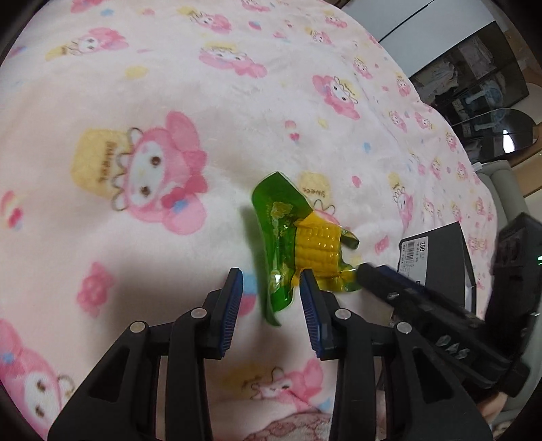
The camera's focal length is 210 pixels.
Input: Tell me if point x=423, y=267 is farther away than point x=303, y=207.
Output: yes
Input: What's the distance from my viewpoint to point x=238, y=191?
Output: The estimated depth of point x=238, y=191 from the camera is 15.8 cm.
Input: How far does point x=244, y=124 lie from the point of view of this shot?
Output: From where the picture was taken, point x=244, y=124 is about 16.1 cm away.
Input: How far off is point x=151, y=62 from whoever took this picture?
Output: From the viewpoint of this photo, point x=151, y=62 is 11.2 cm away.
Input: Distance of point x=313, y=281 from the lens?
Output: The range from the camera to point x=313, y=281 is 10.5 cm.
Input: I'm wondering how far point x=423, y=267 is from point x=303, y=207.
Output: The distance separating point x=303, y=207 and point x=423, y=267 is roughly 21.7 cm.
